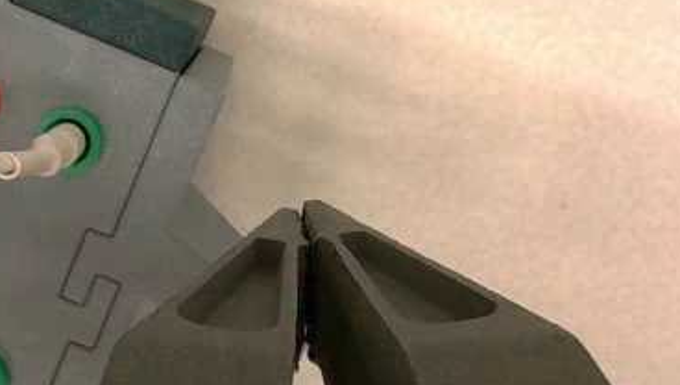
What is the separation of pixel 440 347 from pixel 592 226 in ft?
0.608

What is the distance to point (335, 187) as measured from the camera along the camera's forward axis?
0.247 metres

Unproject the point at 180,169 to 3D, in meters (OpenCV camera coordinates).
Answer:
(-0.033, -0.005, 0.160)

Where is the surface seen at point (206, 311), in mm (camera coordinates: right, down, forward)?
(-16, 14, 93)

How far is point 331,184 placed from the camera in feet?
0.808

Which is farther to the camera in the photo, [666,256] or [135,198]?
[666,256]

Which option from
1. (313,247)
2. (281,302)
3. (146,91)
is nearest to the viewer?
(281,302)

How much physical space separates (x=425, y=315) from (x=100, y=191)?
0.292 ft

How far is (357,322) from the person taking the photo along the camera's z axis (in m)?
0.102

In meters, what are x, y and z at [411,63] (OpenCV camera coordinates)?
(0.021, -0.039, 0.238)

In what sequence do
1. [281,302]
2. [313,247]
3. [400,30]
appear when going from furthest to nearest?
[400,30] → [313,247] → [281,302]

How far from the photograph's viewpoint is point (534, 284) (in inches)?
10.32

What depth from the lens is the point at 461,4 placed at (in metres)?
0.235

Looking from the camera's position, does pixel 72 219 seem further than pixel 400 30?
No

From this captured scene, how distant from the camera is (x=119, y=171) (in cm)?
15.9

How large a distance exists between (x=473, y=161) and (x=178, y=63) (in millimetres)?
121

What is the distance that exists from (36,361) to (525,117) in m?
0.157

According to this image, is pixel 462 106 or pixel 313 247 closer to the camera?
pixel 313 247

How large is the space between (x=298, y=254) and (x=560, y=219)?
0.161 m

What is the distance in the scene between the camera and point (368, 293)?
9.9 centimetres

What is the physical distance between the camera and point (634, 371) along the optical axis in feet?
0.897

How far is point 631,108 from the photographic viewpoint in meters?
0.249
